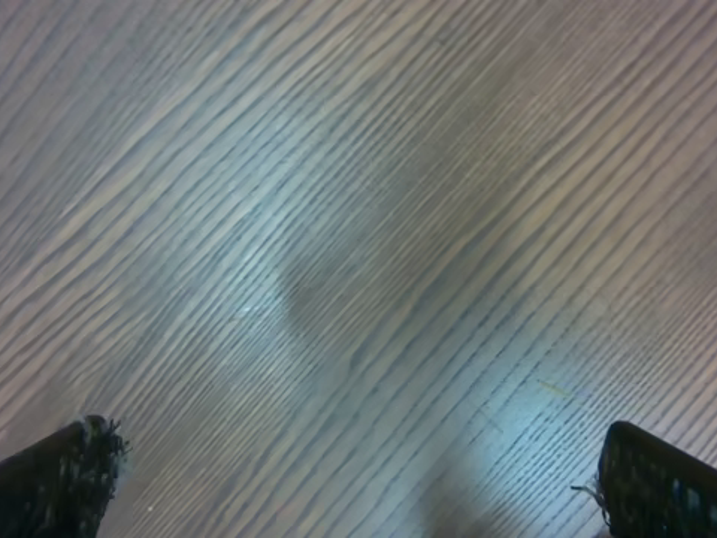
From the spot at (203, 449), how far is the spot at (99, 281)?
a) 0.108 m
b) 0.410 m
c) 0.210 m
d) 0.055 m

a

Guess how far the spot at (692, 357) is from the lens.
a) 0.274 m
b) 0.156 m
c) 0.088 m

a

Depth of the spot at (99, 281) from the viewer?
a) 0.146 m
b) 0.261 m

b

